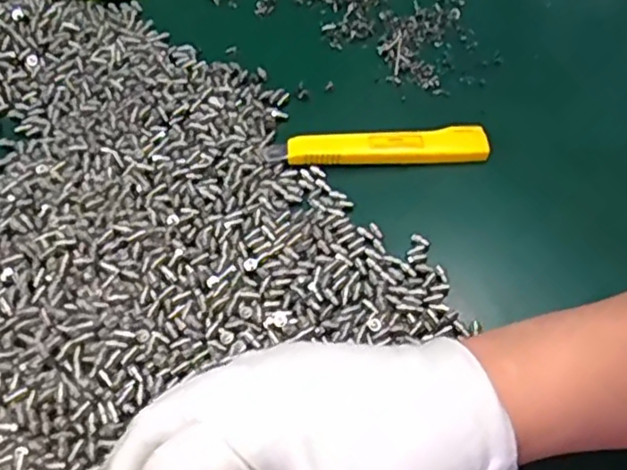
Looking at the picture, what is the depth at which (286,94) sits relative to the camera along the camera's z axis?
1.357 feet

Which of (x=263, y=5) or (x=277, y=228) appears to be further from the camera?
(x=263, y=5)

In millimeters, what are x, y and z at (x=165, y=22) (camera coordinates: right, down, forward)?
(-99, -143, 454)

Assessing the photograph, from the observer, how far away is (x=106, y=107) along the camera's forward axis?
402 mm

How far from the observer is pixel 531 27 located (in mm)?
454

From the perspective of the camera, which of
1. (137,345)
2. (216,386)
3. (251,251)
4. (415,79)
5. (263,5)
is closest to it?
(216,386)

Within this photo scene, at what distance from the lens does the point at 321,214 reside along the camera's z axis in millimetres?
360

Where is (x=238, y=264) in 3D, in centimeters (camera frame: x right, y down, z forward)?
(-3.8, 1.5, 34.1)

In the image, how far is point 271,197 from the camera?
1.205 feet

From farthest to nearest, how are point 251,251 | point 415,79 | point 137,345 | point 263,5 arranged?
point 263,5 → point 415,79 → point 251,251 → point 137,345

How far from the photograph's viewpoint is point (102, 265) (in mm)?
337

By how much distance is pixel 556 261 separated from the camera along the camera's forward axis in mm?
386

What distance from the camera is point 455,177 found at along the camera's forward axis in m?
0.39

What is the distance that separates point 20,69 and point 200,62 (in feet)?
0.35

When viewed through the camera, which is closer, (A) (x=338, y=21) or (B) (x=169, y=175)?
(B) (x=169, y=175)

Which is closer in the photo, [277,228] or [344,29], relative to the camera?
[277,228]

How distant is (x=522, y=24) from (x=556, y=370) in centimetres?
30.3

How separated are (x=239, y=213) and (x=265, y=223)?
0.02 metres

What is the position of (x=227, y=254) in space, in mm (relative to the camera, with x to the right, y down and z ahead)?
(-43, 10, 344)

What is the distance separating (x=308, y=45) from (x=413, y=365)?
28.3cm

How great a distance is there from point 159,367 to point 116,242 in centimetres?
7.1

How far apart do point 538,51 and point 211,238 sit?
25.8 cm

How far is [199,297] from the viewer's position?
1.081ft
